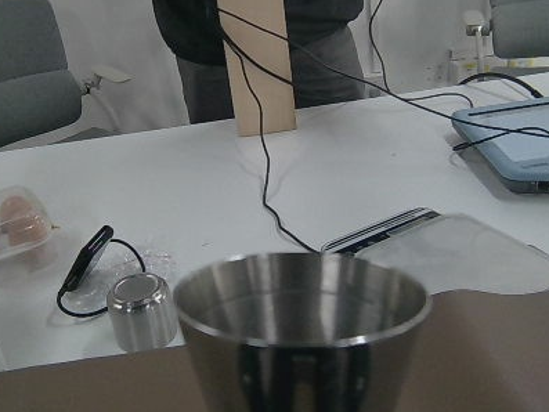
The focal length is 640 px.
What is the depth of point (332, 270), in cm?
23.2
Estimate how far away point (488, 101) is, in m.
1.02
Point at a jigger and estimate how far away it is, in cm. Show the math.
Position in the image: (278, 367)
Endpoints: (198, 378), (403, 378)
Apparent size = 403 - 198 = 205 px
Actual size ≈ 6.1 cm
Depth = focal length · actual size / apparent size = 640 · 6.1 / 205 = 19.0 cm
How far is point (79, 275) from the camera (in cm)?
65.6
